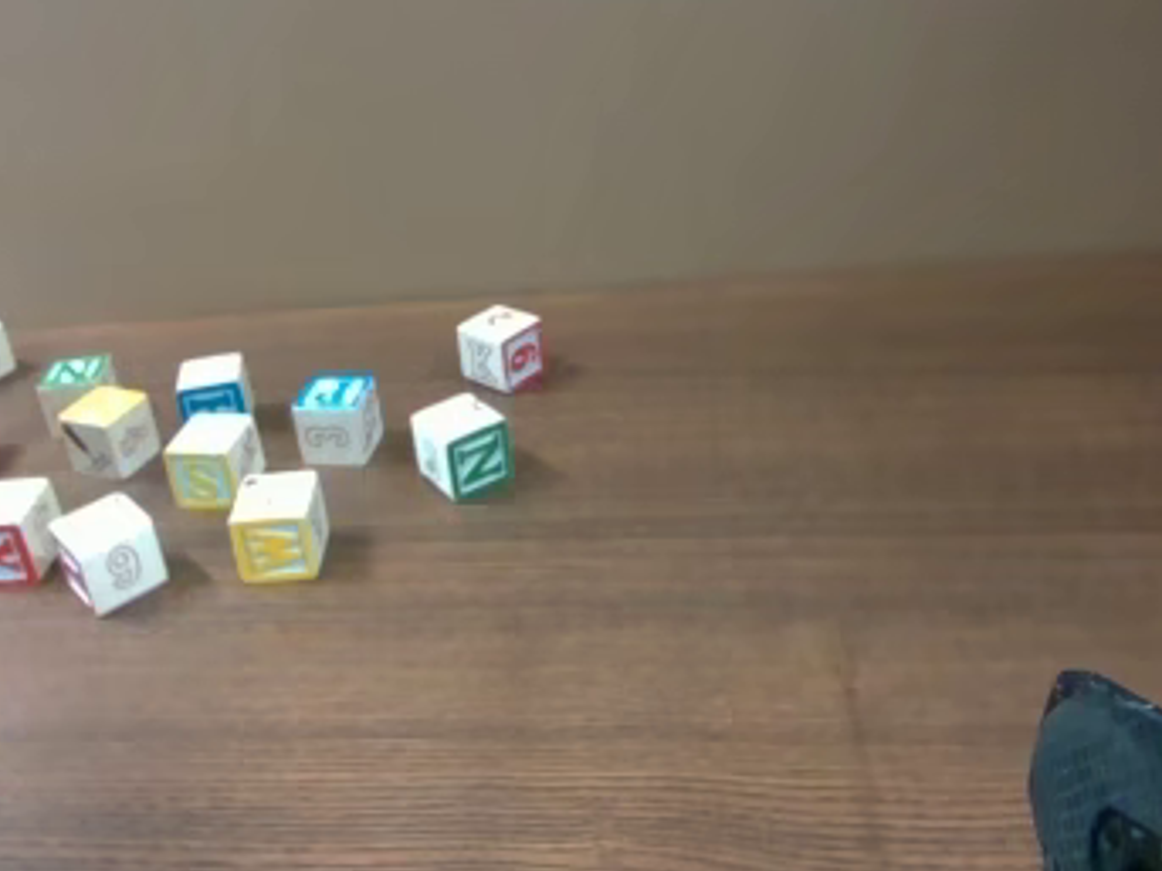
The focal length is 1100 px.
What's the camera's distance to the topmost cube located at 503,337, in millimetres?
525mm.
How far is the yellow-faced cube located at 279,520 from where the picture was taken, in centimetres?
40.8cm.
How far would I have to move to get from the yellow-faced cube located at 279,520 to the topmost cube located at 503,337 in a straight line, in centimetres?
15.8cm.
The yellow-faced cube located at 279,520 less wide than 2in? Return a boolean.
True
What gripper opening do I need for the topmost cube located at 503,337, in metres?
0.041m.
